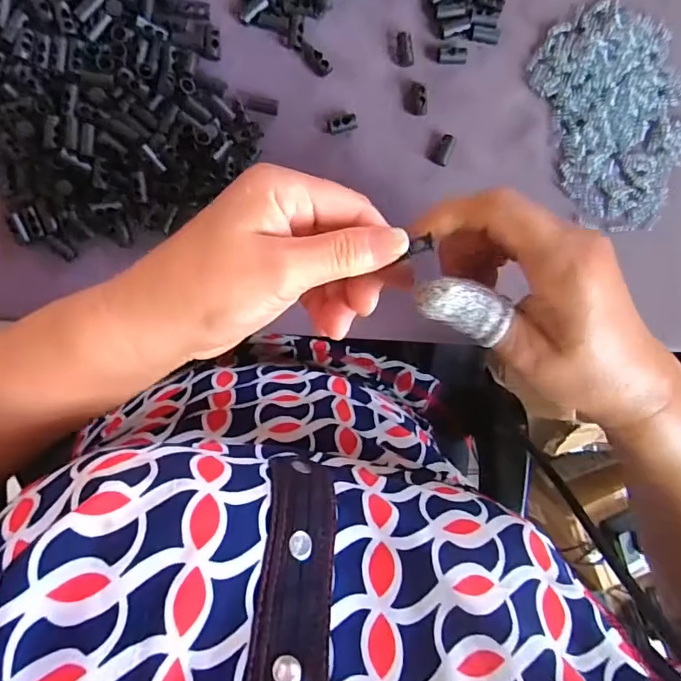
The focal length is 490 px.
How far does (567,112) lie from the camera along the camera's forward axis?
0.322 metres

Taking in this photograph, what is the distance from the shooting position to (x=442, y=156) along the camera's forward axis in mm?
319

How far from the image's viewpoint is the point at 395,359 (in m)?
0.415

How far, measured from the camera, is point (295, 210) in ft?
0.687

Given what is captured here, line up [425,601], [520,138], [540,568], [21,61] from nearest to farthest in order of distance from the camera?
[425,601] < [540,568] < [21,61] < [520,138]

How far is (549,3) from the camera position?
12.41 inches

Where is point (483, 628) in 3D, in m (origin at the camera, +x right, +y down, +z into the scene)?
(0.057, 0.115, 0.197)

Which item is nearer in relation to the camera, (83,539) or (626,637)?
(83,539)

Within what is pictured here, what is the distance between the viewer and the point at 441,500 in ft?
0.785

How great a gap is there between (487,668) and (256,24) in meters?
0.351

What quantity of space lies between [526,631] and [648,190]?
29.1 centimetres

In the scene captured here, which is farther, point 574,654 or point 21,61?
point 21,61

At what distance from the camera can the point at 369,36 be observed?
308 millimetres

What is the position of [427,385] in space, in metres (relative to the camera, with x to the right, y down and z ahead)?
(0.074, 0.038, 0.419)

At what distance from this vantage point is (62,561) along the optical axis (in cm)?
17.1

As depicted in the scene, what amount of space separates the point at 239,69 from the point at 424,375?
26.4 centimetres

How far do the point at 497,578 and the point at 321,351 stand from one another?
233 mm

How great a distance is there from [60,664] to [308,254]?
16.2cm

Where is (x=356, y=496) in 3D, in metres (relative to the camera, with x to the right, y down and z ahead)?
(0.007, 0.072, 0.227)

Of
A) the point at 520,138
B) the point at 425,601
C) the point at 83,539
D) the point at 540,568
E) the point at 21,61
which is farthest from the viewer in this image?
the point at 520,138

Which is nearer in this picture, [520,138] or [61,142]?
[61,142]

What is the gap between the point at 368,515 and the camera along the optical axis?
8.67 inches

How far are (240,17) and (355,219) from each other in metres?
0.173
